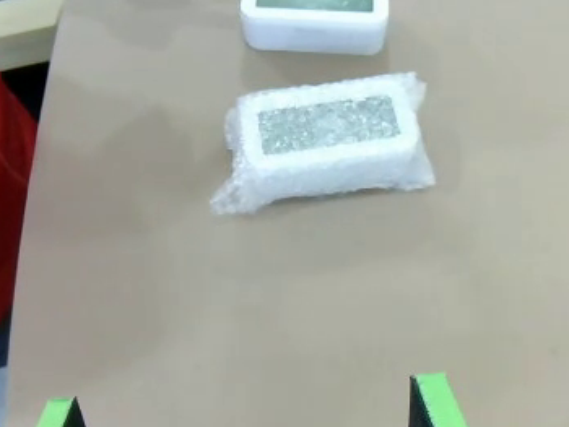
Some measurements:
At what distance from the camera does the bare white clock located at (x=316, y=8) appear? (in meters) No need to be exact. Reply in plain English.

The distance from the camera to the bare white clock located at (x=316, y=8) is 0.52 m.

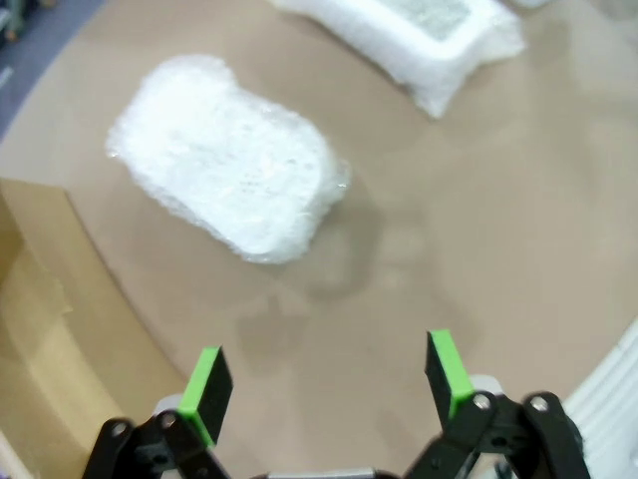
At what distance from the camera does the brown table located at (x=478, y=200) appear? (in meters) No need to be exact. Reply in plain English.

The distance from the camera to the brown table located at (x=478, y=200) is 0.24 m.

